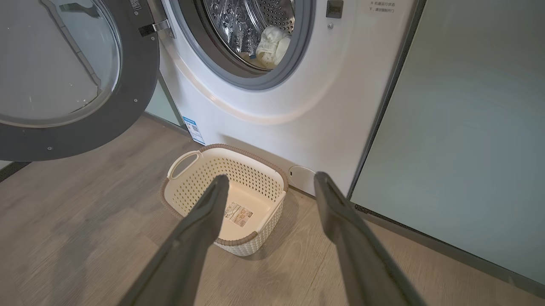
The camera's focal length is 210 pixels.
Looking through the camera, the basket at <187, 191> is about 604 mm away.
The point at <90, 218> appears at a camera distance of 657 mm.
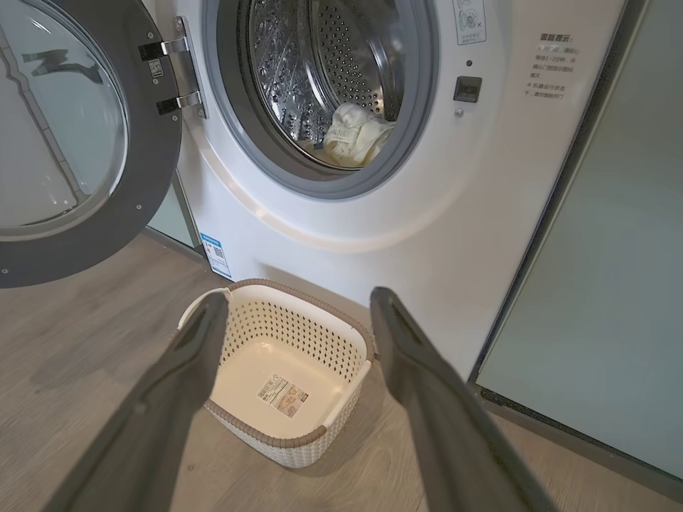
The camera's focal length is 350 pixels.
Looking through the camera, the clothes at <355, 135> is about 628 mm away.
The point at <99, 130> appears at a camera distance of 447 mm.
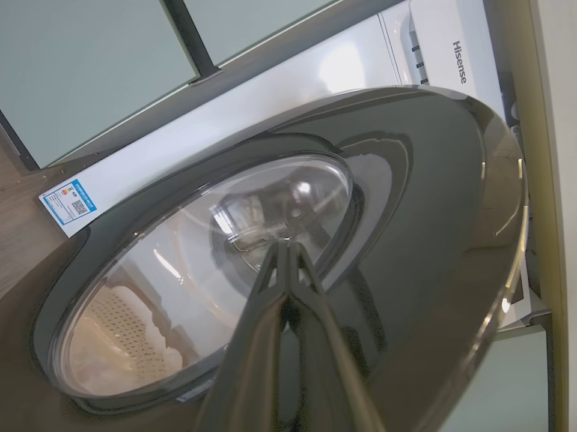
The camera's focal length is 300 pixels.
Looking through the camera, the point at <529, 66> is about 341 mm away.
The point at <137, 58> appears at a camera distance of 422 mm.
